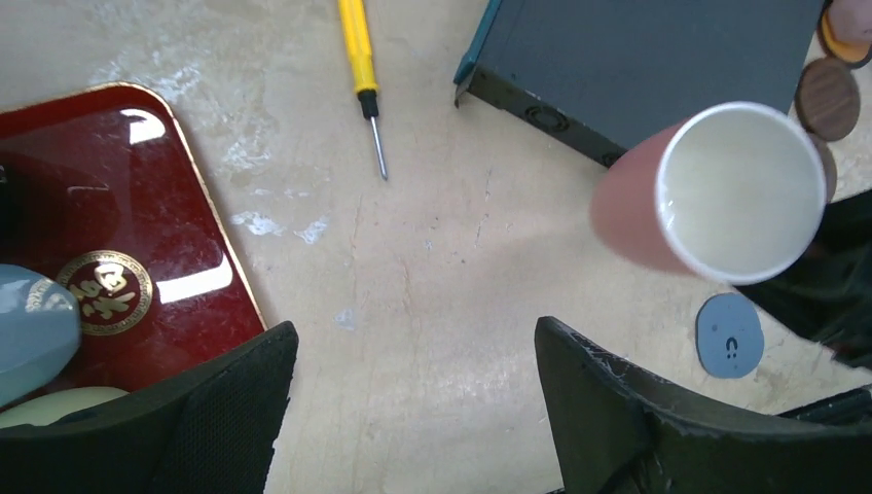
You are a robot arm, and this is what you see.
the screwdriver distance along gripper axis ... 0.223 m
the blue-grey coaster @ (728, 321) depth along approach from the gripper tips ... 0.159 m
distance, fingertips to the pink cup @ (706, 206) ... 0.206 m
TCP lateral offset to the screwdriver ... 0.047 m left
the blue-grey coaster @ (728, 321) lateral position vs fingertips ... 0.290 m right
